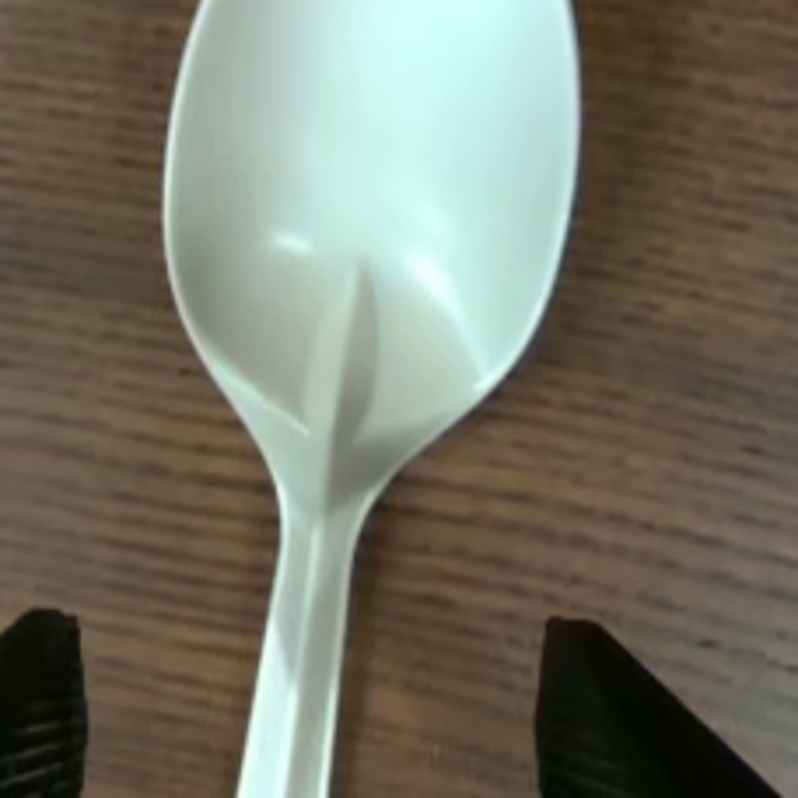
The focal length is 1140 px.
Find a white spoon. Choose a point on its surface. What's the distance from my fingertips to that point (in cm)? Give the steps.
Where the fingertips would meet: at (305, 668), depth: about 9.5 cm
White spoon: at (376, 113), depth: about 10.1 cm
Ahead = object depth - fingertip depth = 10.1 - 9.5 = 0.6 cm
Right of the fingertips: about 0.6 cm
Down from the fingertips: about -4.7 cm
Total distance = sqrt(ahead^2 + right^2 + down^2) = sqrt(0.6^2 + 0.6^2 + (-4.7)^2) = 4.8 cm
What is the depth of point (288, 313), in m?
0.11
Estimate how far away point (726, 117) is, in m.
0.11
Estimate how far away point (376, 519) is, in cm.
12.3
